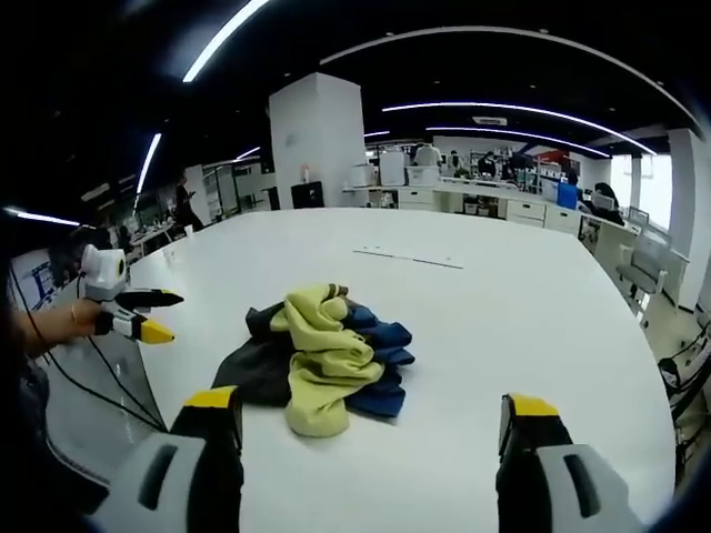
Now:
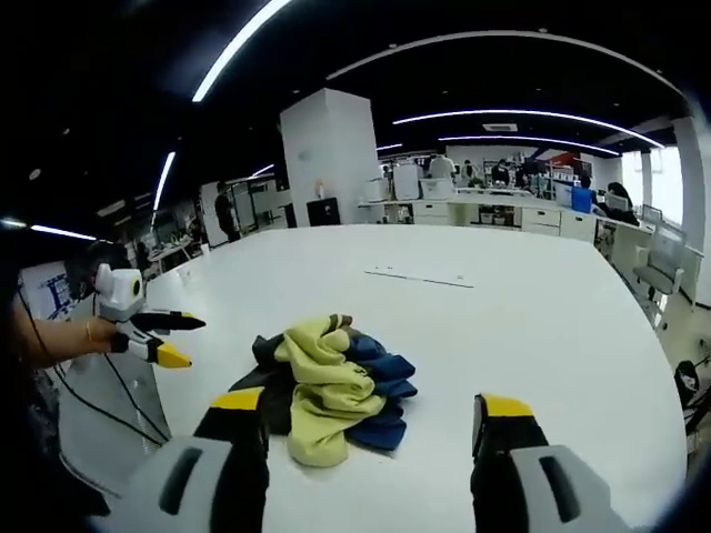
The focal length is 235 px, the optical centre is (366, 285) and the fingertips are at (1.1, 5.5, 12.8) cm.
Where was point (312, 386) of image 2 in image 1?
[311, 354]
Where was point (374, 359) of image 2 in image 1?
[373, 327]
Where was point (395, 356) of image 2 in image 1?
[393, 324]
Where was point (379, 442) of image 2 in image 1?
[380, 409]
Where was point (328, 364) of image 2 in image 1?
[328, 331]
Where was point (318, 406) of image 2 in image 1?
[316, 375]
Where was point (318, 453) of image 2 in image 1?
[319, 421]
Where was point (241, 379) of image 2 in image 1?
[233, 352]
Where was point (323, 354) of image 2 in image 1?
[323, 321]
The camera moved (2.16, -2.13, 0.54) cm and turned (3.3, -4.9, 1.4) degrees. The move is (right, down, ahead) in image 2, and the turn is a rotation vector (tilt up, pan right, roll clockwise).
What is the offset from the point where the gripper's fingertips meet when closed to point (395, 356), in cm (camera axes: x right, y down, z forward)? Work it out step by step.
Match in image 1: (393, 324)
Lens distortion: small
Without the rotation = (393, 324) rotated by (-3.3, 4.9, -1.4) degrees = (415, 338)
Shift in x = 415 − 395 = 20 px
Pixels from centre = 415 − 366 = 49 px
Depth = (focal length × move right − pixels from centre × move ahead) ÷ shift = (235 × 2.16 − 49 × 0.54) ÷ 20 = (507.6 − 26.46) ÷ 20 = 481.14 ÷ 20 = 24.1 cm
Right of the camera ≈ 3.1 cm
Down from the camera ≈ 7.6 cm
Offset = (right, down, depth) − fingertips = (3.1, 7.6, 24.1) − (1.1, 5.5, 12.8) = (2.0, 2.1, 11.3) cm
Would closing now pinch that exact spot? no
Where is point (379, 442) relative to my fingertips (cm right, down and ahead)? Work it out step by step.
Match in image 1: (380, 409)
Lens distortion: large, but it mostly cancels out here
Without the rotation = (380, 409) rotated by (-3.3, 4.9, -1.4) degrees = (404, 428)
Shift in x = 404 − 379 = 25 px
Pixels from centre = 404 − 366 = 38 px
Depth = (focal length × move right − pixels from centre × move ahead) ÷ shift = (235 × 2.16 − 38 × 0.54) ÷ 25 = (507.6 − 20.52) ÷ 25 = 487.08 ÷ 25 = 19.5 cm
Right of the camera ≈ 1.3 cm
Down from the camera ≈ 15.6 cm
Offset = (right, down, depth) − fingertips = (1.3, 15.6, 19.5) − (1.1, 5.5, 12.8) = (0.2, 10.1, 6.7) cm
Would closing now pinch that exact spot? no
